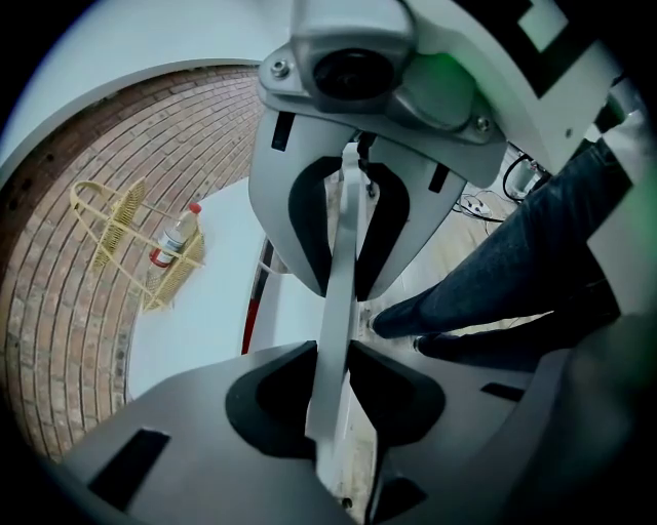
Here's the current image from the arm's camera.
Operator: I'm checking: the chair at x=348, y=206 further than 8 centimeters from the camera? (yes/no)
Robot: Yes
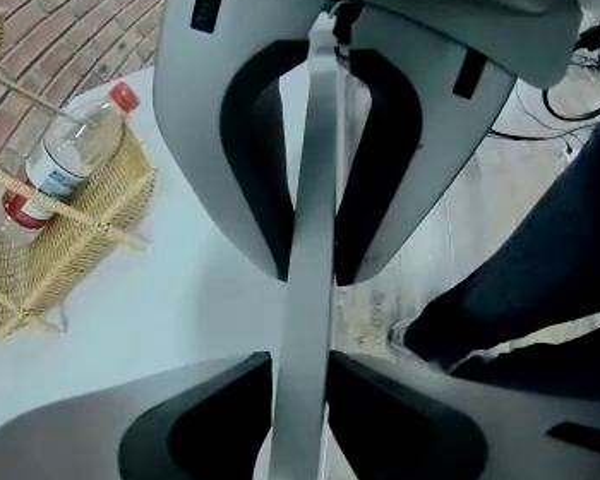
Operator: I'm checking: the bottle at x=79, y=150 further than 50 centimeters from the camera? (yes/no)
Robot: No
